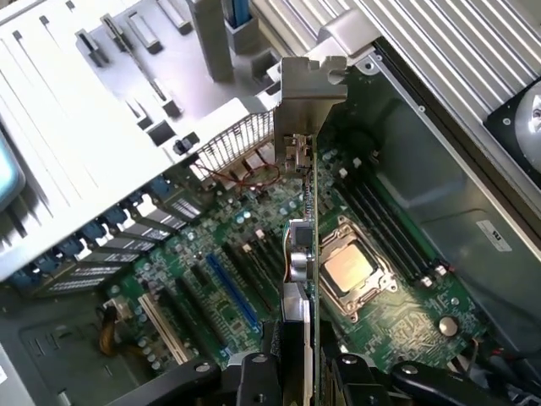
Query: Pushing the CPU socket rightward: does that bring it nearer the image centre?
A. yes
B. no
Result: B.
Query: Which side of the CPU socket do I nudge, left or right, so it ends up closer to the middle of the image?
A. left
B. right
Result: B.
